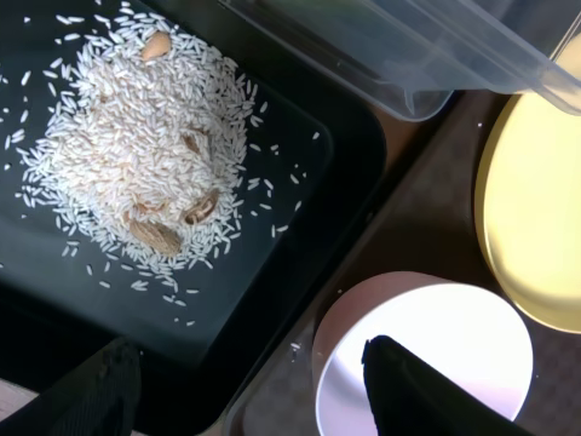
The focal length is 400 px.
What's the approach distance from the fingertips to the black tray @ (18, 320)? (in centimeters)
Roughly 8.9 cm.
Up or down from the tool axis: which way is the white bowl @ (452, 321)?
Down.
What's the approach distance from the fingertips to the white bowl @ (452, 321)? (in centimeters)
Roughly 10.4 cm.
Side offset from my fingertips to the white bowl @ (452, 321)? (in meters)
0.116 m right.
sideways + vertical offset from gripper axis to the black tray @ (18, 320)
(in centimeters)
12.0 cm left, 6.6 cm down.
